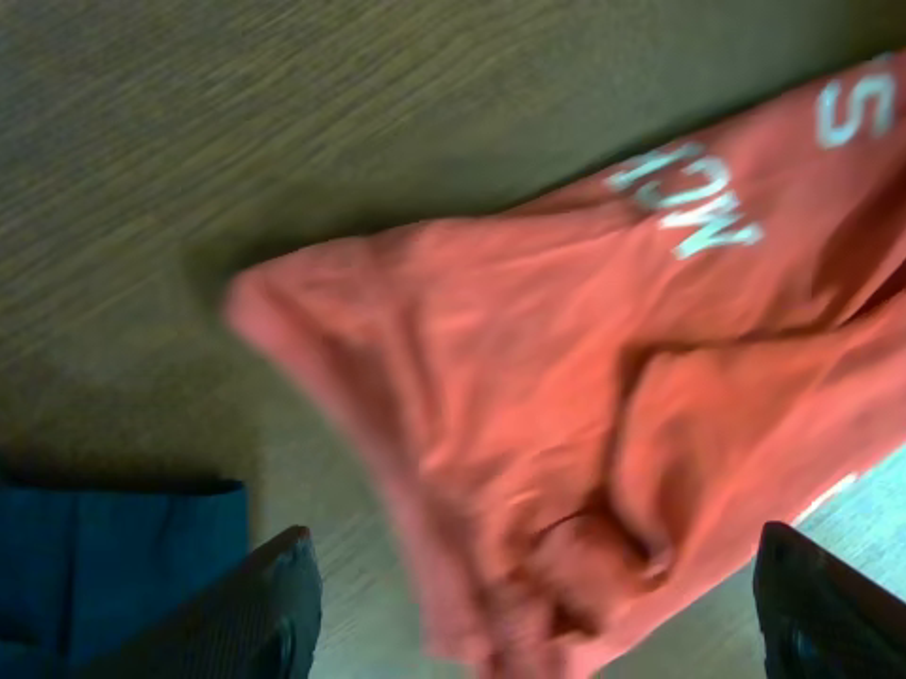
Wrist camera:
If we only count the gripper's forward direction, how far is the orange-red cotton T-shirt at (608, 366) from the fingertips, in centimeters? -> ~17.3 cm
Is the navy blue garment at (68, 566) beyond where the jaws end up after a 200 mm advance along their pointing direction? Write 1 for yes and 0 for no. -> 0
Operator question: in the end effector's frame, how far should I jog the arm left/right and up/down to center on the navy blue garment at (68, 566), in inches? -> Left 6.8 in; down 4.0 in
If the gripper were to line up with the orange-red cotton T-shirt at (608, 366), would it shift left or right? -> Right
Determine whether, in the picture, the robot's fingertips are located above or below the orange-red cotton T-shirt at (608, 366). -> Below
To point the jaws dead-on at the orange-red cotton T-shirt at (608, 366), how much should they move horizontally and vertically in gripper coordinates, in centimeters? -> Right 3.1 cm; down 6.0 cm
